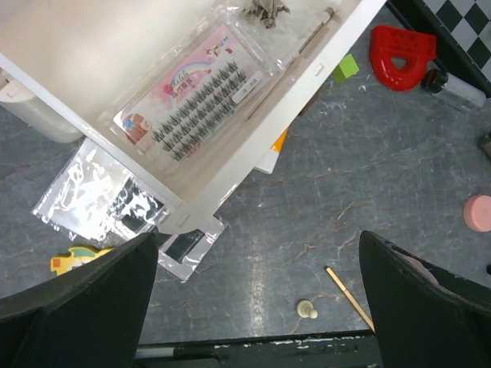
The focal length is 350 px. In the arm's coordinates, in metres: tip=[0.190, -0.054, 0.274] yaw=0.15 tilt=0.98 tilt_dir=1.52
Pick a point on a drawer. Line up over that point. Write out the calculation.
Drawer: at (78, 48)
Going straight down, the gripper lands at: (192, 226)
Offset right in the image: about -0.092 m
Offset up in the image: about 0.121 m
Image right, in the arm's axes = (cos(yaw), sin(yaw)) = (cos(0.15), sin(0.15)) = (0.989, 0.149)
Image up, in the arm's axes = (-sin(yaw), cos(yaw)) = (-0.149, 0.989)
Move = offset right * image right + offset up * image up = -0.092 * (0.989, 0.149) + 0.121 * (-0.149, 0.989) = (-0.109, 0.106) m
Target = tip + move = (0.190, -0.054) + (-0.109, 0.106) = (0.081, 0.052) m
Distance to move = sqrt((-0.109)^2 + 0.106^2) = 0.152 m
Lined up before the move (within 0.02 m)? 0.152 >= 0.02, so no
